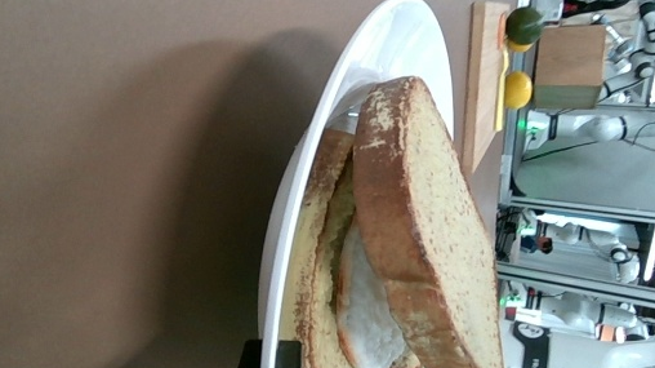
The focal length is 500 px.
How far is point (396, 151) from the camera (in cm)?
17.1
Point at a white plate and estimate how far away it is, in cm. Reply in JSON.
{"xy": [397, 43], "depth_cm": 22.4}
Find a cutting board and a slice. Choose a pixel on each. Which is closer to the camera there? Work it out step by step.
Cutting board: pixel (484, 98), depth: about 74.0 cm
Slice: pixel (430, 249), depth: about 17.1 cm
Compare the depths: 17.1 < 74.0
Closer: slice
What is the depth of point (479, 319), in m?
0.206
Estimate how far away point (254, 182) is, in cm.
20.2
